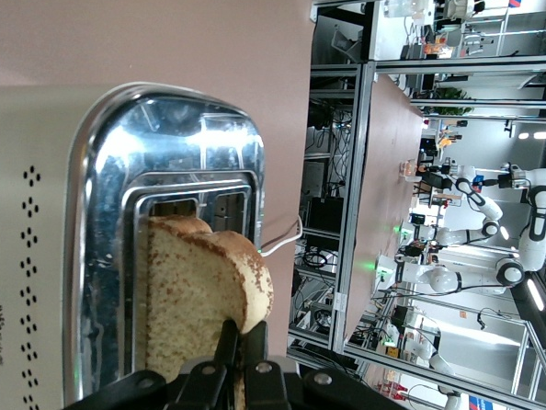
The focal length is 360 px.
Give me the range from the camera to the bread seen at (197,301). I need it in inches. about 6.4 inches
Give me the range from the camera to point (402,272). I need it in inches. about 79.5 inches
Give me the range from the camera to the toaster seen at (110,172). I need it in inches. about 5.6 inches
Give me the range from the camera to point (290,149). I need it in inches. about 28.9 inches
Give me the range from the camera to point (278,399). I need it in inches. about 3.7 inches
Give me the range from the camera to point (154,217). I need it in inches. about 6.7 inches
